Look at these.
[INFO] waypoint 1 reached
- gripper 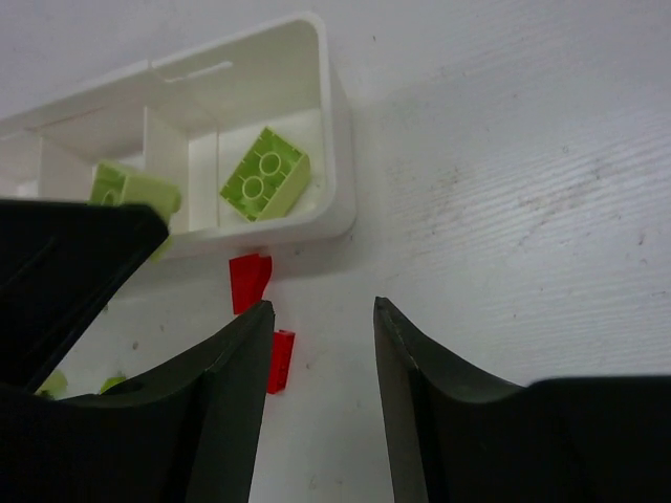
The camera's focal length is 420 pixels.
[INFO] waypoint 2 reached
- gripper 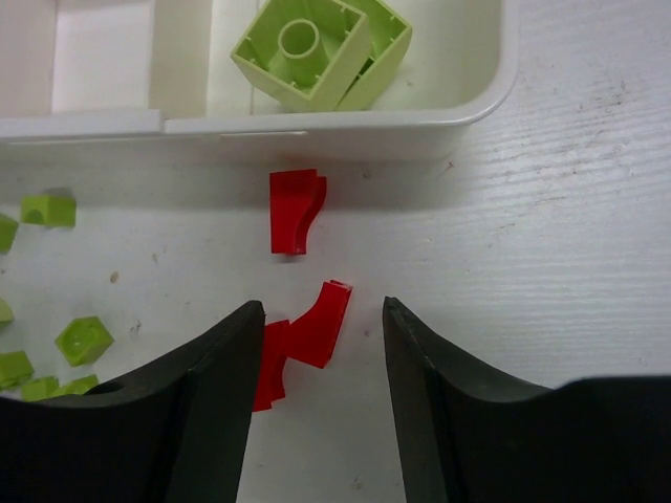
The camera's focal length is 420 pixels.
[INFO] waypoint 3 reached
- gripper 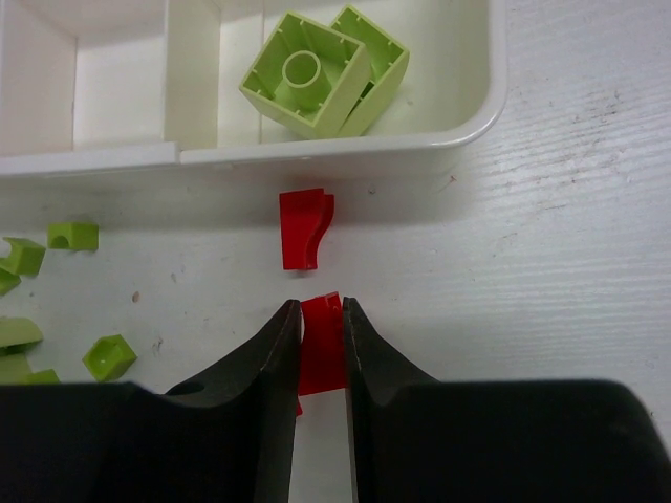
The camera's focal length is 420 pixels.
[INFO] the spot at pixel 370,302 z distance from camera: 0.173 m
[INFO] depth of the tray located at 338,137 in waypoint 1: 0.188 m
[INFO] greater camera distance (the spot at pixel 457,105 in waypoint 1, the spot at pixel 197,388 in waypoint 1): the spot at pixel 457,105 in waypoint 1
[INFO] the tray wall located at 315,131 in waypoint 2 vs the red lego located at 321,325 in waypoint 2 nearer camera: the tray wall
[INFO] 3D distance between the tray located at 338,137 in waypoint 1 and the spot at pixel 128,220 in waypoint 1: 0.096 m
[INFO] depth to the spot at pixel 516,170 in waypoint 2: 0.154 m
